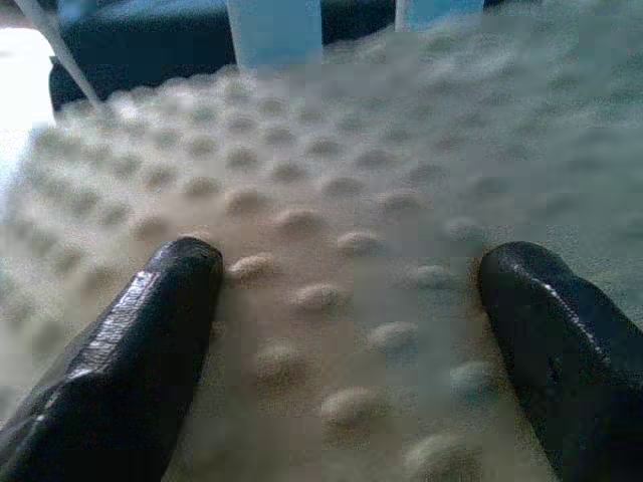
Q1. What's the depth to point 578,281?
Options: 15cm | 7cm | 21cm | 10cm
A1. 7cm

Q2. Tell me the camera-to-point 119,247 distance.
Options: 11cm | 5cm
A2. 11cm

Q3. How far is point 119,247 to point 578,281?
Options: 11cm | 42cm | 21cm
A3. 11cm

